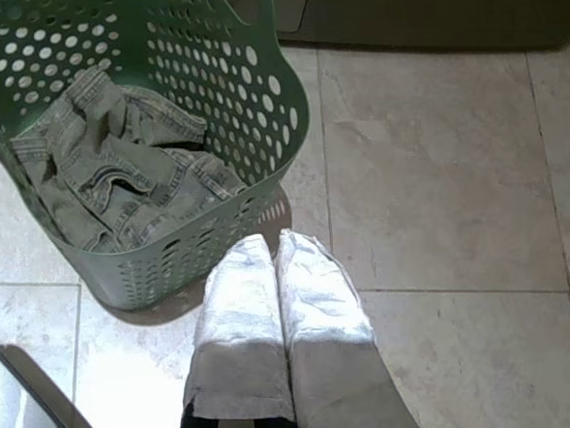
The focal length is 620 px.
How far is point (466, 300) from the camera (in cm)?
82.7
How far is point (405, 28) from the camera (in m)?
0.879
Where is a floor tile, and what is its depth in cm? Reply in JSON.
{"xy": [436, 168], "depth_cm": 88.3}
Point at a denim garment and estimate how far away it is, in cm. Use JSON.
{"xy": [127, 180], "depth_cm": 76.7}
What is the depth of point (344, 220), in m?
0.851
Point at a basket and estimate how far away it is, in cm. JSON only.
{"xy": [49, 1], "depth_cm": 71.7}
